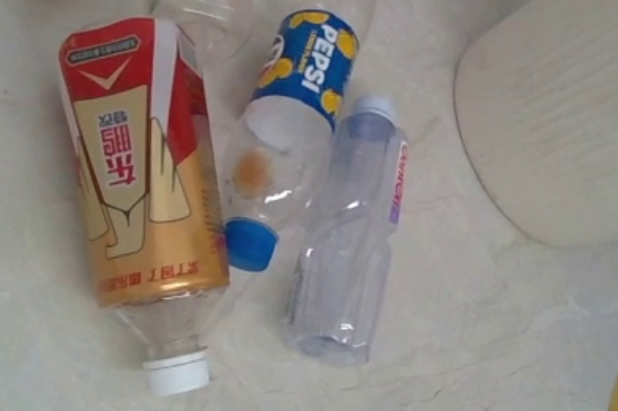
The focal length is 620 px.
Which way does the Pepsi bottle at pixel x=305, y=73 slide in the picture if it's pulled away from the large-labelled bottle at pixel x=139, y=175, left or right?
right
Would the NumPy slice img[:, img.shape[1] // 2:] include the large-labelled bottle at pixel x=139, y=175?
no
